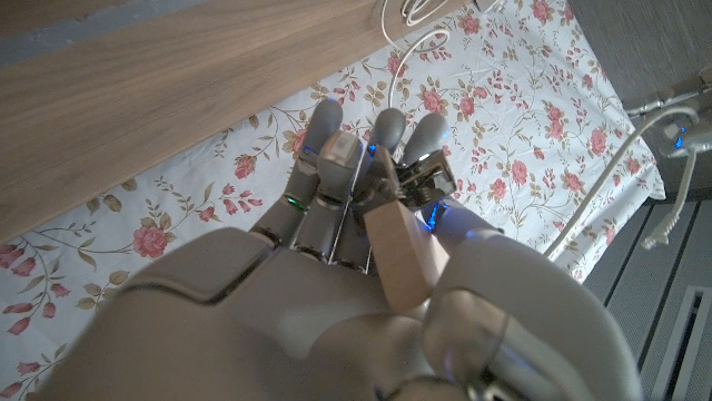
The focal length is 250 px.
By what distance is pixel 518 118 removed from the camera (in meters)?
0.715

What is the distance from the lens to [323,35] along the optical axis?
14.78 inches

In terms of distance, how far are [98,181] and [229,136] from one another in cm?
18.7

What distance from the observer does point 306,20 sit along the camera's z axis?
0.320m

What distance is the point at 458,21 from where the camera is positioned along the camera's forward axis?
694 mm

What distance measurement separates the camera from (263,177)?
0.470 meters

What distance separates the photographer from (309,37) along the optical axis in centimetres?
35.7

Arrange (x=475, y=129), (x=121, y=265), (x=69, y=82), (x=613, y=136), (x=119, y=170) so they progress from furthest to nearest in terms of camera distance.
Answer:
1. (x=613, y=136)
2. (x=475, y=129)
3. (x=121, y=265)
4. (x=119, y=170)
5. (x=69, y=82)

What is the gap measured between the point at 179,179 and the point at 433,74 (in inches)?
23.66

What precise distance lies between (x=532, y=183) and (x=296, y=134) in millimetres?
656

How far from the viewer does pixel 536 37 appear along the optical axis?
801mm

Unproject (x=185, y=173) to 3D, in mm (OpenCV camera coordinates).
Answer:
(-302, -57, 425)

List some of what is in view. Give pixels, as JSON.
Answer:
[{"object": "pale wooden bar", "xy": [402, 251]}]

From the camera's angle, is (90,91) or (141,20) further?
(90,91)

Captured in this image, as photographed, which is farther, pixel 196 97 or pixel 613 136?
pixel 613 136

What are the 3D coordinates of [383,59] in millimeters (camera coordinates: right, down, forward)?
(53, -325, 584)

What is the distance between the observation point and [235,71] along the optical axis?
0.317 meters

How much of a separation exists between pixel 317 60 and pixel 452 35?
1.472 feet
